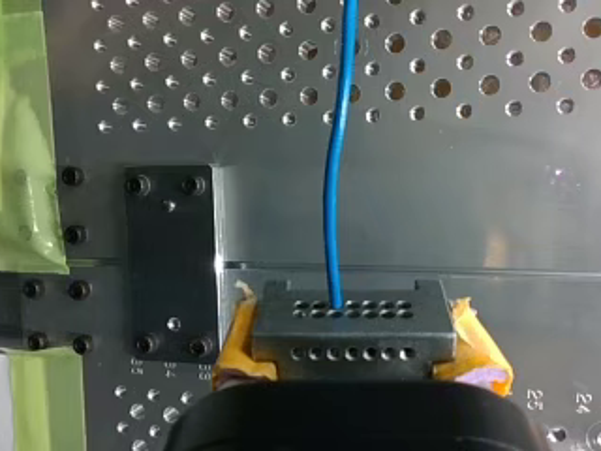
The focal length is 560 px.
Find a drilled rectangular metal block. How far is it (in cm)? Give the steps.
Position in the image: (380, 339)
Endpoints: (254, 329), (451, 329)
Size in pixels = 451 - 254 = 197 px
Real size ~ 3.9 cm
Distance from the camera = focal length * real size / size in pixels = 560 * 3.9 / 197 = 11.1 cm
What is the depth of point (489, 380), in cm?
11.3
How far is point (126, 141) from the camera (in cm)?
28.7
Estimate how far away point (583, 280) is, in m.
0.24
